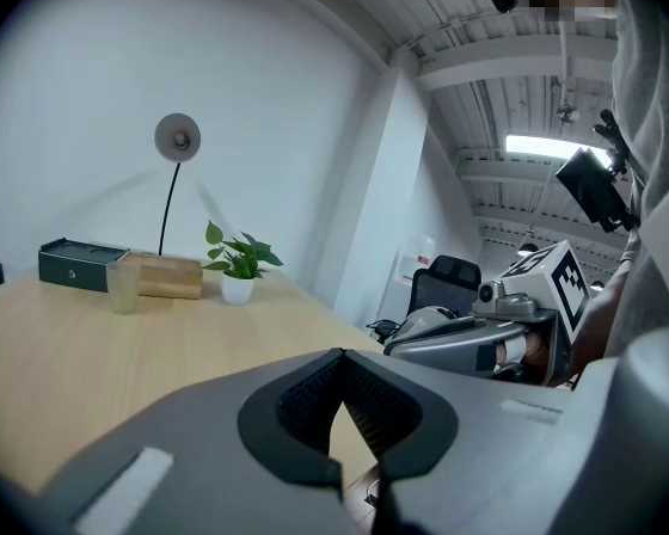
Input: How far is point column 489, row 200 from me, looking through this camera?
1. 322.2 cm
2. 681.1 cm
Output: 1. 322.2 cm
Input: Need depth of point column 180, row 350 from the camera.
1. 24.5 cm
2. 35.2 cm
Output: 1. 24.5 cm
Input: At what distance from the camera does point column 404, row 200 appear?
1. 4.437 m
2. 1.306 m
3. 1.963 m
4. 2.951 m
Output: 2. 1.306 m
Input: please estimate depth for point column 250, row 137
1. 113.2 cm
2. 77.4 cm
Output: 2. 77.4 cm
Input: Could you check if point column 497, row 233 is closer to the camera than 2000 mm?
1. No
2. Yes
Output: 1. No
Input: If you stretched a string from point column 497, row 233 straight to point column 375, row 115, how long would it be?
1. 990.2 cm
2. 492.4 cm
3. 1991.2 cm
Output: 2. 492.4 cm
